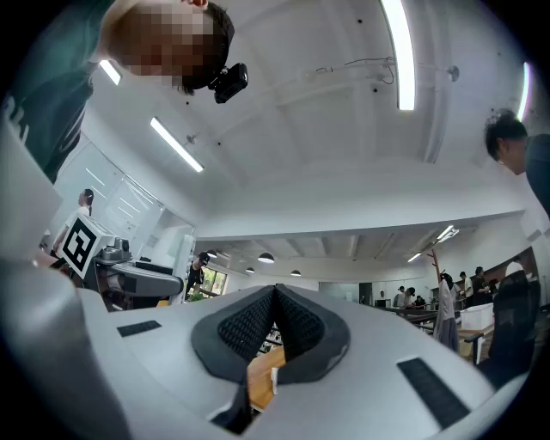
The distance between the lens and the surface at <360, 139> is 1.91 m.
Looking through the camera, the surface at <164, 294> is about 0.12 m away.
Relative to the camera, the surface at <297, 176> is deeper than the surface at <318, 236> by 0.70 m.
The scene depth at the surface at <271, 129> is 2.18 m.
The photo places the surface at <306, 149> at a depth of 2.41 m.
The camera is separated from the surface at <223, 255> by 6.27 m.
